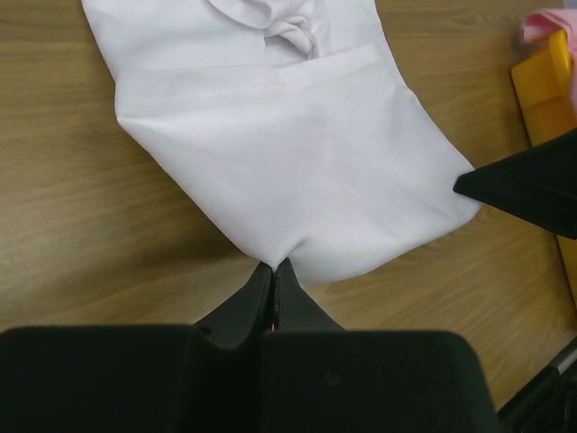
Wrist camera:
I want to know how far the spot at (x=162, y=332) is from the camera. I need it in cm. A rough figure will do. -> The spot at (x=162, y=332) has a depth from the camera of 3 cm.
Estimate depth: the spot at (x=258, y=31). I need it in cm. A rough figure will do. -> From the viewpoint of this photo, the spot at (x=258, y=31) is 24 cm away.
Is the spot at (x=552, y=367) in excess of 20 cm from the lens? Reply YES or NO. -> YES
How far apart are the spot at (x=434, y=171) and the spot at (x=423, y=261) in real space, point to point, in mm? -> The distance separating the spot at (x=434, y=171) and the spot at (x=423, y=261) is roughly 94 mm.
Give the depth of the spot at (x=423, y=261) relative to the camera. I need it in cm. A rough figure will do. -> From the lens, the spot at (x=423, y=261) is about 32 cm away.
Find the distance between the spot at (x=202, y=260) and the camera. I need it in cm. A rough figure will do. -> Relative to the camera, the spot at (x=202, y=260) sits at a depth of 22 cm.
